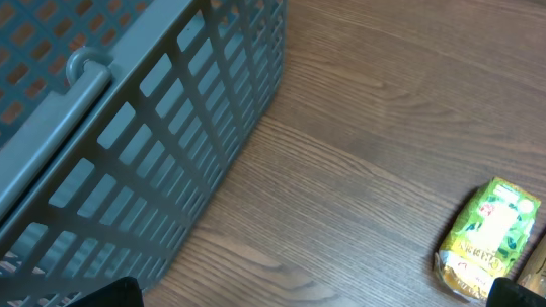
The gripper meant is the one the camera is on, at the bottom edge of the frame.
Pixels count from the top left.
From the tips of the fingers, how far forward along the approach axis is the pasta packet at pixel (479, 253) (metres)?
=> about 0.205 m
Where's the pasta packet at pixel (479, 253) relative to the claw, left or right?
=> right
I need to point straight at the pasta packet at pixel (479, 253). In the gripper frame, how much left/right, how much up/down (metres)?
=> right by 0.181 m; down by 0.149 m
